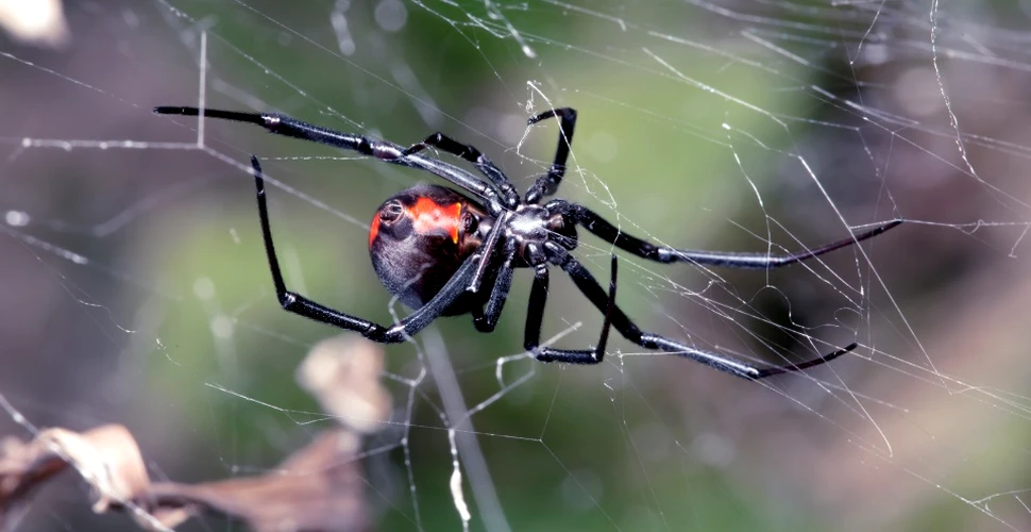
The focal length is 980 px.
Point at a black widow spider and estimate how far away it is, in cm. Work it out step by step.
Position in the image: (489, 245)
Edge pixels: (159, 112), (856, 346)
Apparent span = √((856 - 159)² + (346 - 112)²) = 735 px
Physical span ≈ 3.9 cm
Depth = focal length × physical span / apparent span = 980 × 3.9 / 735 = 5.2 cm
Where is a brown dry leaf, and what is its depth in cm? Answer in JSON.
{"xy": [348, 381], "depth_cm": 6.6}
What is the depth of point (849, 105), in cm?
7.1
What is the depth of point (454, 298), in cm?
5.1
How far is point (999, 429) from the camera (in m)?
0.057
